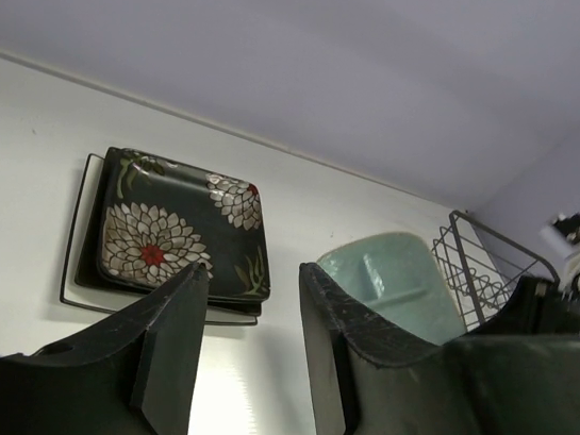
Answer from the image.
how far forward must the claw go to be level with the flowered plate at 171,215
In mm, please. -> approx. 237 mm
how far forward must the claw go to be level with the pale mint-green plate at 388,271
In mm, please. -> approx. 160 mm
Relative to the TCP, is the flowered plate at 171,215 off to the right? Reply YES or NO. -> NO
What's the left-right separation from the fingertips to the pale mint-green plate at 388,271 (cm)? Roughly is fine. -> right: 14 cm
